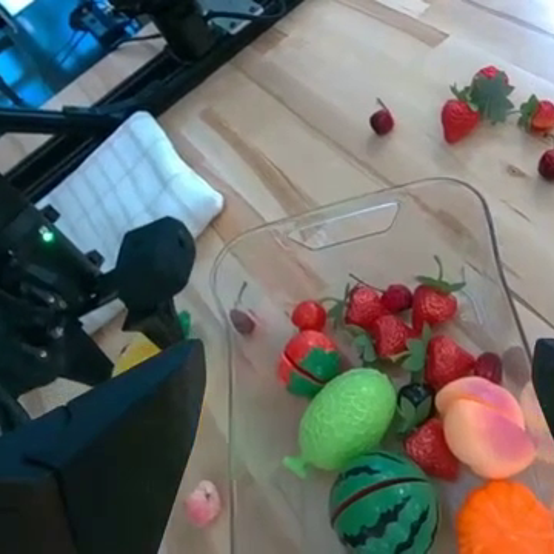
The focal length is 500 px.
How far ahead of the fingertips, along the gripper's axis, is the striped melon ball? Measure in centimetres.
10.1 centimetres.
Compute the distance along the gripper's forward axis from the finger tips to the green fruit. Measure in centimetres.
15.6 centimetres.
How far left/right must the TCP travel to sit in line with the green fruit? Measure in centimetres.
Left: 0.6 centimetres.
